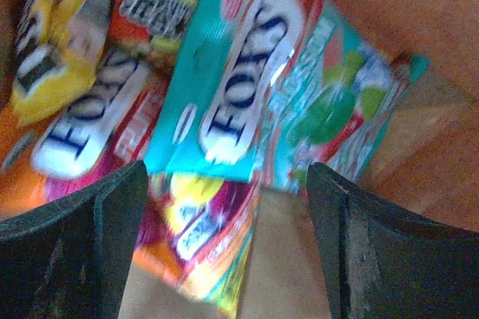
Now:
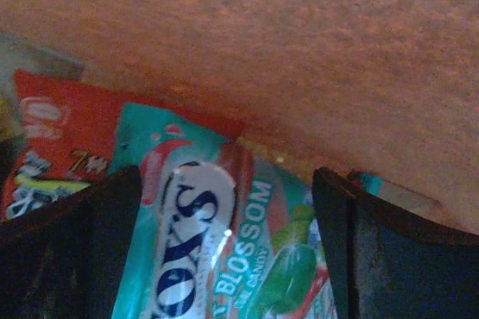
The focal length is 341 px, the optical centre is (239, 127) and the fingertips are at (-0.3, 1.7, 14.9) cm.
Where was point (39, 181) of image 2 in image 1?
out of view
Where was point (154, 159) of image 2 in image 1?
out of view
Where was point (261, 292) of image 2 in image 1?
[304, 116]
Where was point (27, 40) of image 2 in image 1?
out of view
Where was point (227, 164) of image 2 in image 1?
out of view
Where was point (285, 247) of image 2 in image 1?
[332, 84]
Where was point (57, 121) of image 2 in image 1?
out of view
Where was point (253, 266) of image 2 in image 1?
[304, 90]
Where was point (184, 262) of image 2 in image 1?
[251, 70]
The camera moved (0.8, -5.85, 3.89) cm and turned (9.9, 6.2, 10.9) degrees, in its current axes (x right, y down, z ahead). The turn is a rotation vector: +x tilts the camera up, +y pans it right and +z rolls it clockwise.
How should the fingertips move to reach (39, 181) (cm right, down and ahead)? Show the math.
Match in image 1: out of view, so can't triangulate
Estimated depth: about 15.1 cm
Right of the camera = (x - centre x) * depth / focal length = (39 - 239) * 15.1 / 341 = -8.9 cm
Down from the camera = (y - centre y) * depth / focal length = (181 - 127) * 15.1 / 341 = 2.4 cm
Offset = (right, down, depth) - fingertips = (-8.9, 2.4, 15.1) - (-0.3, 1.7, 14.9) = (-8.6, 0.7, 0.2) cm
Between the fingers? no
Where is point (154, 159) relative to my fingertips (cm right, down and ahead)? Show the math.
Match in image 1: out of view, so can't triangulate
Estimated depth: about 15.0 cm
Right of the camera = (x - centre x) * depth / focal length = (154 - 239) * 15.0 / 341 = -3.7 cm
Down from the camera = (y - centre y) * depth / focal length = (159 - 127) * 15.0 / 341 = 1.4 cm
Offset = (right, down, depth) - fingertips = (-3.7, 1.4, 15.0) - (-0.3, 1.7, 14.9) = (-3.4, -0.3, 0.1) cm
Between the fingers? maybe
